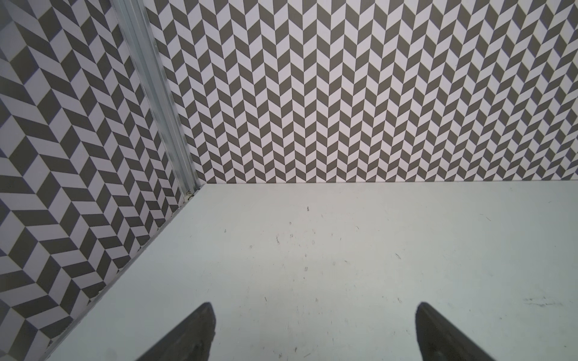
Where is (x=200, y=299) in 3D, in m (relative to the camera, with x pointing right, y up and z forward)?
(-0.131, -0.110, 0.234)

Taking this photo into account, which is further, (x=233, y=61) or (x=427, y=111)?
(x=427, y=111)

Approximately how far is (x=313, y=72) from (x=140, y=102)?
1.087 ft

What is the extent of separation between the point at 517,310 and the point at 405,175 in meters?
0.33

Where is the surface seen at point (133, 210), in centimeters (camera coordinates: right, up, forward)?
(-32.0, -2.1, 36.0)

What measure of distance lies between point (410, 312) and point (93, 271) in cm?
43.1

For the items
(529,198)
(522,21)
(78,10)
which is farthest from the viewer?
(529,198)

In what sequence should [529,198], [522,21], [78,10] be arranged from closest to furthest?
[78,10] → [522,21] → [529,198]

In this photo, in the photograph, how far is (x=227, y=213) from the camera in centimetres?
36.9

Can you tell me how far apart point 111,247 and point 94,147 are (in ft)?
0.47

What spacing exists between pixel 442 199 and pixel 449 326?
394mm

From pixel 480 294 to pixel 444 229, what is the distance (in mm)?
114

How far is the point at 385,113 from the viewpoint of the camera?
436 mm

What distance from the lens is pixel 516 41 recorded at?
0.38m

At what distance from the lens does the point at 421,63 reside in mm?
394

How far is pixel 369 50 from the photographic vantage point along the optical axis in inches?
15.09

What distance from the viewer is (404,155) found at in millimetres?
479

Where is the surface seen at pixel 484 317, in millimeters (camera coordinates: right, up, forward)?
(185, -119, 217)

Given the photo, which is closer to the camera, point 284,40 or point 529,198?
point 284,40

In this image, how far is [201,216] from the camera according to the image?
0.36m

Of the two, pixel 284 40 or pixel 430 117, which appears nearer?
pixel 284 40

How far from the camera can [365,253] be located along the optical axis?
292 mm

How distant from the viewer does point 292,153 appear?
0.47 meters
